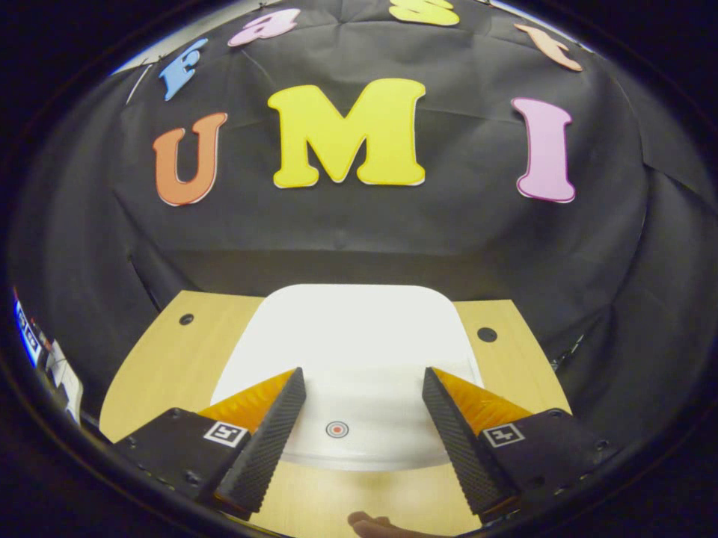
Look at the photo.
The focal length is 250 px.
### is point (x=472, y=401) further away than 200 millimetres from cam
No

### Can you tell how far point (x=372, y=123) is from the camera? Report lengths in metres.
0.42

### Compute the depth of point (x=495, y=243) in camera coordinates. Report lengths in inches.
20

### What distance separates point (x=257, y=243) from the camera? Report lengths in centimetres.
60

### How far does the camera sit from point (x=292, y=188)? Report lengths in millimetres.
525

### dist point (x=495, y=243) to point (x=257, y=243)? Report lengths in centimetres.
61

